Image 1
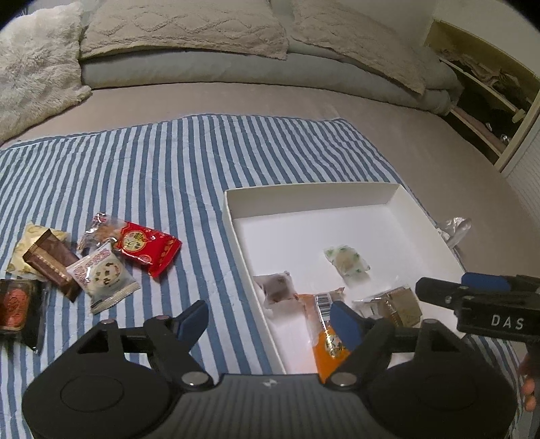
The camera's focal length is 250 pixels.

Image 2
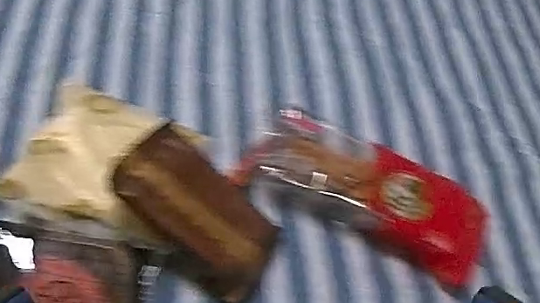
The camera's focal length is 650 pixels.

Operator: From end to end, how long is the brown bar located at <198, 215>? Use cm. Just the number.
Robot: 8.3
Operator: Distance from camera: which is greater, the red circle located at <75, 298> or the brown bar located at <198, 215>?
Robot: brown bar
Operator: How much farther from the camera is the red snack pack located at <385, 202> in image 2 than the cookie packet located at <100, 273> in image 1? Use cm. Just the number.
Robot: 9.8
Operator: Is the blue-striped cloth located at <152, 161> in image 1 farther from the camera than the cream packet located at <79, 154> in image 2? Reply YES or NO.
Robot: YES
